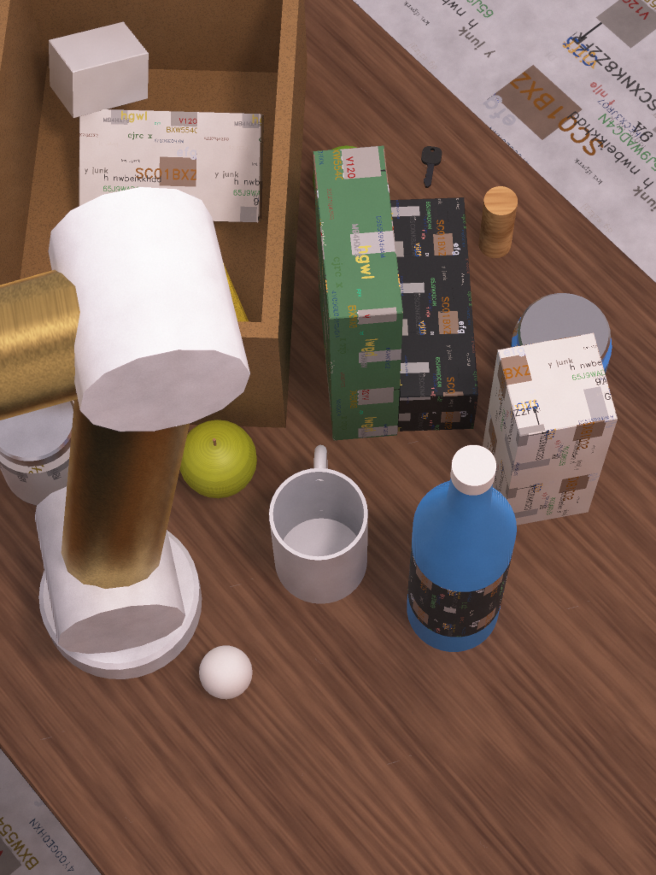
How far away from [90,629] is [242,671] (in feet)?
0.442

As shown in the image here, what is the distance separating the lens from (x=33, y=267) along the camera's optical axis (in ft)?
5.337

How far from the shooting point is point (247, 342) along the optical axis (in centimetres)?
141.5

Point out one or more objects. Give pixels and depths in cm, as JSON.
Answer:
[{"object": "key", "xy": [430, 162], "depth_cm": 166.4}]

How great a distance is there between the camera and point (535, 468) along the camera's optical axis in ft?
4.633

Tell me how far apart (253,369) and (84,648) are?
0.851 ft

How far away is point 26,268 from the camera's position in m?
1.626

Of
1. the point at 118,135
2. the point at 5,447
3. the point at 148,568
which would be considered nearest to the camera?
the point at 148,568

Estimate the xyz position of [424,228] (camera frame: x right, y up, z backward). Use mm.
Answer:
(83, 180, -1560)

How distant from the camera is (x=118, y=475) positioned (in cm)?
117.6

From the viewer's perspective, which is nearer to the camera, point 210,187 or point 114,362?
point 114,362

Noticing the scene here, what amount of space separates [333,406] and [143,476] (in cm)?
34.0

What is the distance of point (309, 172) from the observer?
1667 millimetres

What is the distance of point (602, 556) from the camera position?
151.0 cm

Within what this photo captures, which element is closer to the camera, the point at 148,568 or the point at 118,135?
the point at 148,568

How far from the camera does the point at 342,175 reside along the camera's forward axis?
1.400m

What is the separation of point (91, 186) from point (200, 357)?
63.8cm

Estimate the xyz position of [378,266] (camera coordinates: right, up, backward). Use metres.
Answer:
(0.038, 0.130, -1.367)
